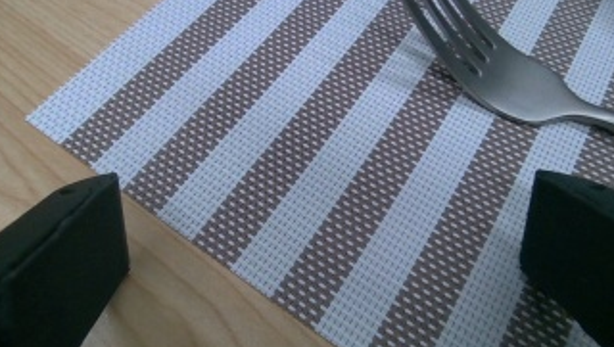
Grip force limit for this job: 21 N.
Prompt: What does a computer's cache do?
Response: A cache keeps frequently used data close at hand so it can be fetched more quickly.

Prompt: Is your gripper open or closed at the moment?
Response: My gripper is open, with its two dark fingers wide apart.

Prompt: What's the straight distance from the brown-and-white striped woven placemat at (342, 119) over to the silver metal fork at (474, 62)?
Response: approximately 4.1 centimetres

Prompt: The surface at (545, 10) is how far from the camera?
Response: approximately 13.5 centimetres

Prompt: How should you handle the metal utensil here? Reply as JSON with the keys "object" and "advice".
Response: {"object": "fork", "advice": "Grip it by the handle or neck rather than the tines, and lift it gently so the fabric beneath isn't dragged."}

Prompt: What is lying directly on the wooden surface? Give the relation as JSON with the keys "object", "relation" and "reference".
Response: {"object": "striped placemat", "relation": "on", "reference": "wooden surface"}

Prompt: The silver metal fork at (474, 62) or the surface at (73, 192): which one is nearer the camera?
Response: the surface at (73, 192)

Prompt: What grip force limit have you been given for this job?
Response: 21 N

